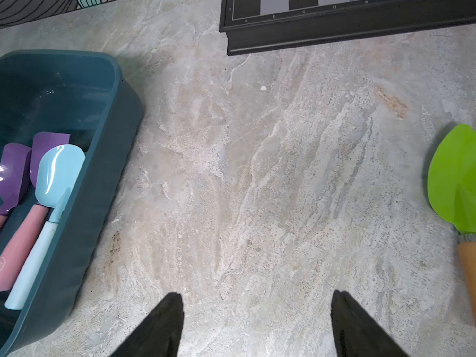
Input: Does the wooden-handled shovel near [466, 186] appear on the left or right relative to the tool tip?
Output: Right
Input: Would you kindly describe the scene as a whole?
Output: A teal tub containing purple, pink and pale blue utensils stands at the left of a mottled grey surface, while a lime-green tool with a wooden-coloured handle lies at the right. Part of a black-edged object is visible at the top. Two dark gripper tips appear at the bottom edge, and the middle of the surface is clear.
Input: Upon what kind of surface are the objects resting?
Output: A grey, marbled, stone-like surface
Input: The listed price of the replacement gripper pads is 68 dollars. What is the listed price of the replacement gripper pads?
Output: 68 dollars
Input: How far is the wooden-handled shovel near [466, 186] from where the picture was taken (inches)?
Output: 8.8 in
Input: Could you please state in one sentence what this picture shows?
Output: The picture shows a teal tub holding several colourful utensils on the left and a bright green tool with a wooden-coloured handle on the right.
